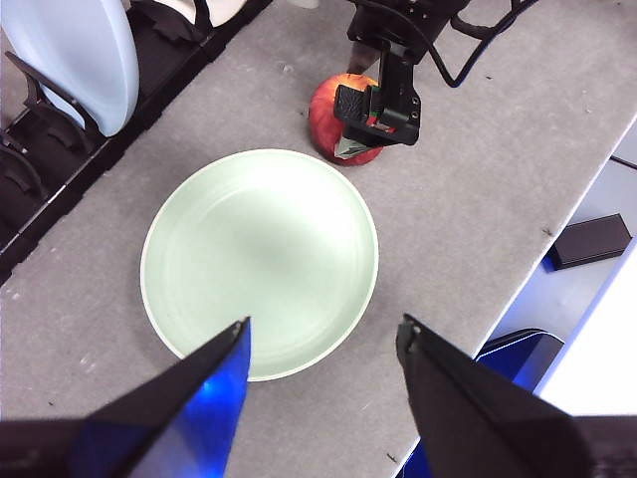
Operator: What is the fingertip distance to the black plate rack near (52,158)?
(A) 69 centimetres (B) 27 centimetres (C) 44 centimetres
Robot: (C)
